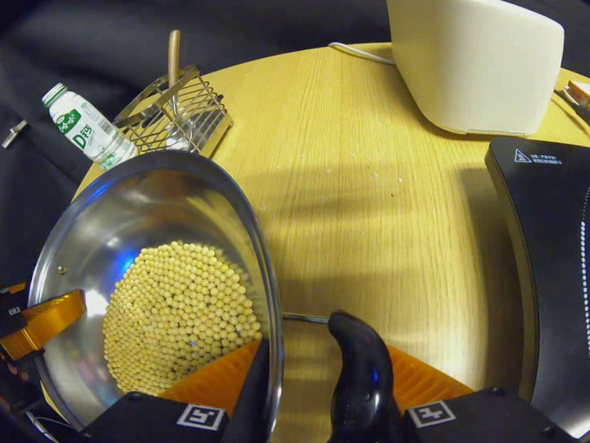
Operator: Quick one: depth of the point at 229,203 (cm)?
Robot: 15.0 cm.
Operator: Quick one: depth of the point at 360,417 (cm)?
Robot: 6.7 cm.
Operator: Quick one: depth of the point at 439,320 (cm)?
Robot: 13.8 cm.
Operator: Quick one: depth of the point at 189,120 (cm)?
Robot: 27.5 cm.
